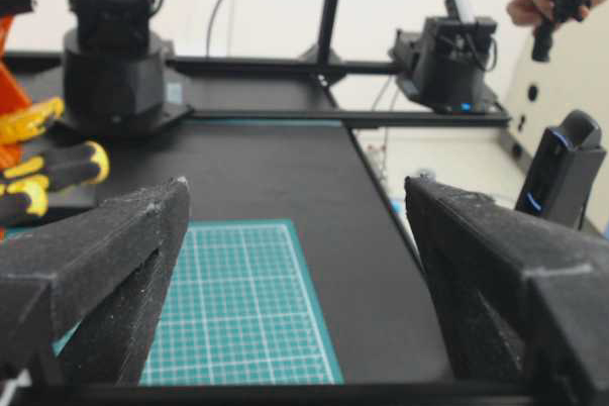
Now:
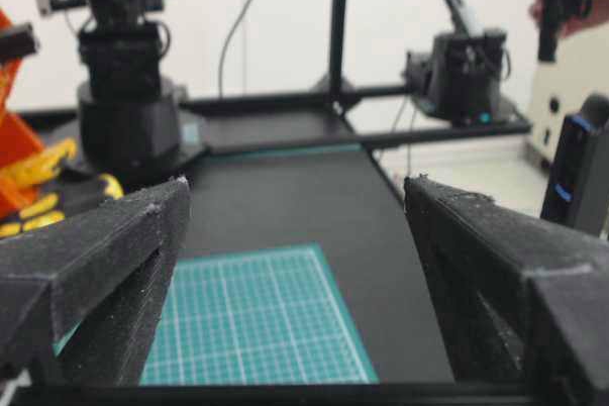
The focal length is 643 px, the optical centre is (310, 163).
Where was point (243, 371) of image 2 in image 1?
[208, 340]
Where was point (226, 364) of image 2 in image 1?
[192, 332]
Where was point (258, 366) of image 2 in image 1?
[223, 337]
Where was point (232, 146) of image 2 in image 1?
[215, 111]
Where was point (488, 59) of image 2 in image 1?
[476, 48]
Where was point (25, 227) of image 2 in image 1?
[10, 190]
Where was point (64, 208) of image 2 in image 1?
[49, 172]
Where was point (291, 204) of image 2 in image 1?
[268, 176]
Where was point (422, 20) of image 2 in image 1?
out of view
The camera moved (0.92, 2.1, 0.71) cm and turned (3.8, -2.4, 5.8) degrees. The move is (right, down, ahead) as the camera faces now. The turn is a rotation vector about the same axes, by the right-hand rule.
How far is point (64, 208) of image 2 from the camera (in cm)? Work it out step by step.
In image 1: (49, 172)
Lens distortion: small
Without the rotation = (49, 172) rotated by (-3.8, 2.4, -5.8) degrees = (83, 239)
Parallax in y = 239 - 208 = 31 px
Pixels from centre = 239 - 163 = 76 px
Depth = (focal length * move down - pixels from centre * move ahead) / parallax = (643 * 2.1 - 76 * 0.71) / 31 = (1350.3 - 53.96) / 31 = 1296.34 / 31 = 41.8 cm
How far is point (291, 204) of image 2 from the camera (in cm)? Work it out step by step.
In image 1: (268, 176)
Lens distortion: small
Without the rotation = (268, 176) rotated by (-3.8, 2.4, -5.8) degrees = (299, 221)
Parallax in y = 221 - 204 = 17 px
Pixels from centre = 221 - 163 = 58 px
Depth = (focal length * move down - pixels from centre * move ahead) / parallax = (643 * 2.1 - 58 * 0.71) / 17 = (1350.3 - 41.18) / 17 = 1309.12 / 17 = 77.0 cm
